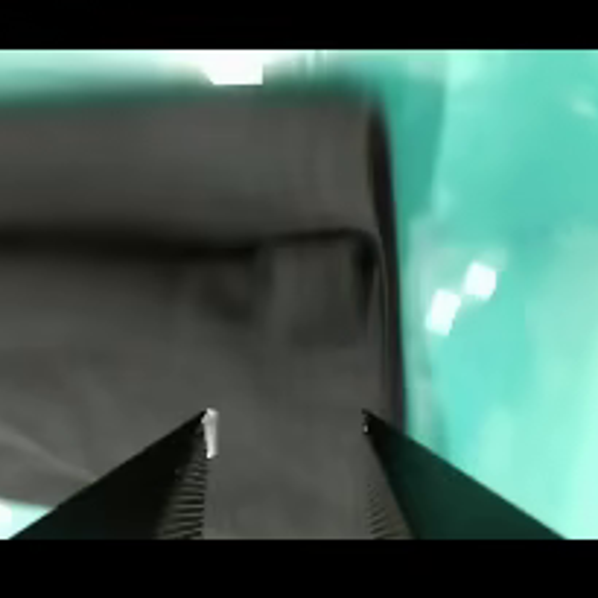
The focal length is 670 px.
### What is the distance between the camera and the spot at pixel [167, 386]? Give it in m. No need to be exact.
0.26 m

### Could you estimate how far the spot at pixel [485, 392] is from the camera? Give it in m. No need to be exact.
0.22 m

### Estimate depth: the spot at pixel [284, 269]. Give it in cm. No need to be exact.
22 cm

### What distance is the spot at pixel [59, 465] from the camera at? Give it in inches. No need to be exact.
12 in

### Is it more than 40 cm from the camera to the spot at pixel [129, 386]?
nope

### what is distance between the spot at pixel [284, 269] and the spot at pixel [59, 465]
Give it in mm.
160 mm

